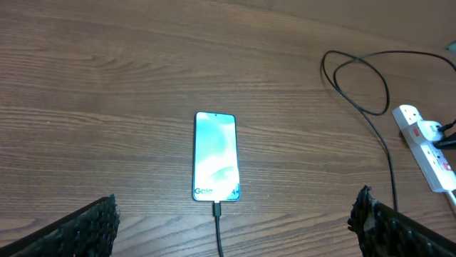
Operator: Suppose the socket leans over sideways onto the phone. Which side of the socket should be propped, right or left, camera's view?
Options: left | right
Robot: left
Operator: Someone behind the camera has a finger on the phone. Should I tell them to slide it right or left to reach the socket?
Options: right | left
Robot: right
